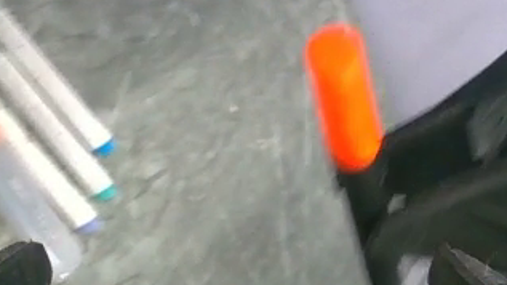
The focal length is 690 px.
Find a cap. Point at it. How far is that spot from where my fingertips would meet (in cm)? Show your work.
Where the fingertips would meet: at (237, 260), depth ~ 14.9 cm
Cap: at (341, 96), depth ~ 18.5 cm
Forward = object depth - fingertip depth = 18.5 - 14.9 = 3.6 cm
Right of the fingertips ~ 2.6 cm
Down from the fingertips ~ -3.9 cm
Distance = sqrt(forward**2 + right**2 + down**2) = sqrt(3.6**2 + 2.6**2 + (-3.9)**2) = 5.9 cm
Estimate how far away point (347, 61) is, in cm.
18.6
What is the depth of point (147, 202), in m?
0.409
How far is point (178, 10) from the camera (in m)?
0.463
